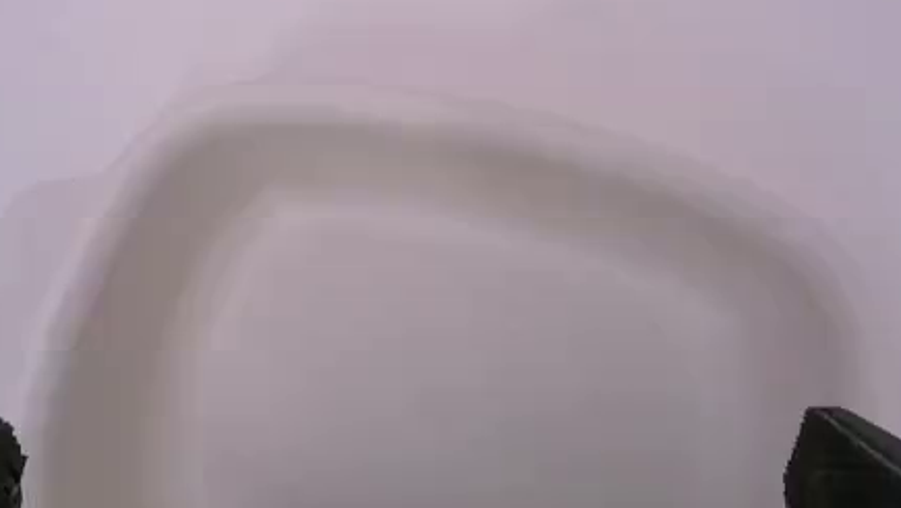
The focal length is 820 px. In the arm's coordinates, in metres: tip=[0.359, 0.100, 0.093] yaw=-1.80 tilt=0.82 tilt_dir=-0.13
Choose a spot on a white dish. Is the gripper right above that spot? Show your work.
White dish: at (444, 336)
Going straight down, the gripper lands at: (463, 465)
Error right in the image ≈ -0.004 m
Error up in the image ≈ 0.033 m
Image right, in the arm's axes = (cos(yaw), sin(yaw)) = (cos(-1.80), sin(-1.80)) = (-0.227, -0.974)
Image up, in the arm's axes = (-sin(yaw), cos(yaw)) = (0.974, -0.227)
Move = error right × image right + error up × image up = -0.004 × (-0.227, -0.974) + 0.033 × (0.974, -0.227) = (0.033, -0.004) m
New position = tip + move = (0.359, 0.100) + (0.033, -0.004) = (0.392, 0.096) m
Length of the move = √(0.033² + (-0.004)²) = 0.033 m
Lined up (within 0.02 m)? 0.033 ≥ 0.02, so no
